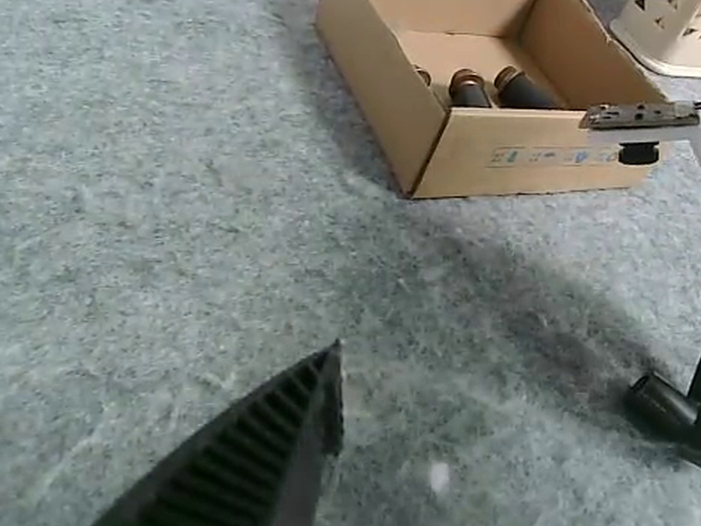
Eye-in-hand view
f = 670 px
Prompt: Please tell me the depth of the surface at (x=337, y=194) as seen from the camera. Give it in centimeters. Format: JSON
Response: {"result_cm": 30.8}

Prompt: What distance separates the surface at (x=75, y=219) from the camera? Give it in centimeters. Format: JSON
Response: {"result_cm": 25.9}

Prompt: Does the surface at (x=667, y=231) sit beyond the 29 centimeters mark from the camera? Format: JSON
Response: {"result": true}

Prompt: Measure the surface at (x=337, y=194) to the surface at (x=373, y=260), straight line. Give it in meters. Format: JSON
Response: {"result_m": 0.041}

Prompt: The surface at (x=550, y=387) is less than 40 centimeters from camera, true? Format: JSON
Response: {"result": true}

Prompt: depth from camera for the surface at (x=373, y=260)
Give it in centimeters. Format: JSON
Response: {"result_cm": 28.6}

